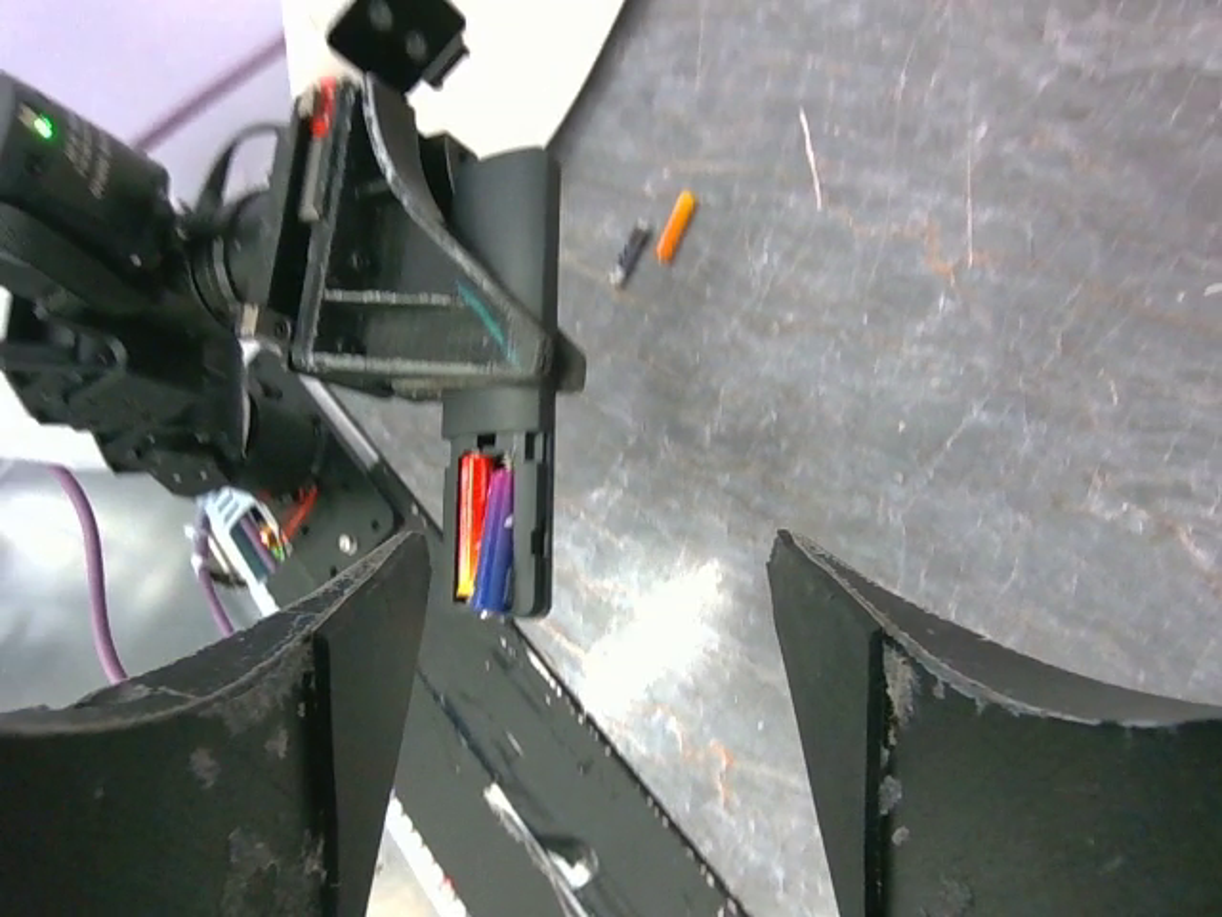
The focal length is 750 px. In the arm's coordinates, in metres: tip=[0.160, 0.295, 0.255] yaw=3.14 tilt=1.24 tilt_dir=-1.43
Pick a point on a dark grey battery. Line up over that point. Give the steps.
Dark grey battery: pixel (629, 255)
Going straight down, the gripper lands at: (793, 647)
Offset right in the image ≈ -0.075 m
Offset up in the image ≈ 0.234 m
Image right, in the arm's axes = (cos(yaw), sin(yaw)) = (cos(3.14), sin(3.14)) = (-1.000, 0.002)
Image up, in the arm's axes = (-sin(yaw), cos(yaw)) = (-0.002, -1.000)
Move = offset right × image right + offset up × image up = -0.075 × (-1.000, 0.002) + 0.234 × (-0.002, -1.000) = (0.075, -0.234) m
New position = tip + move = (0.160, 0.295) + (0.075, -0.234) = (0.235, 0.061) m
Distance to move = √(0.075² + (-0.234)²) = 0.246 m
Lined up to begin with (within 0.02 m)? 0.246 ≥ 0.02, so no
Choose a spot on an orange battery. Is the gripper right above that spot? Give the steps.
Orange battery: pixel (674, 226)
Going straight down, the gripper lands at: (793, 647)
Offset right in the image ≈ -0.045 m
Offset up in the image ≈ 0.245 m
Image right, in the arm's axes = (cos(yaw), sin(yaw)) = (cos(3.14), sin(3.14)) = (-1.000, 0.002)
Image up, in the arm's axes = (-sin(yaw), cos(yaw)) = (-0.002, -1.000)
Move = offset right × image right + offset up × image up = -0.045 × (-1.000, 0.002) + 0.245 × (-0.002, -1.000) = (0.045, -0.245) m
New position = tip + move = (0.160, 0.295) + (0.045, -0.245) = (0.205, 0.050) m
Distance to move = √(0.045² + (-0.245)²) = 0.249 m
Lined up (within 0.02 m)? 0.249 ≥ 0.02, so no
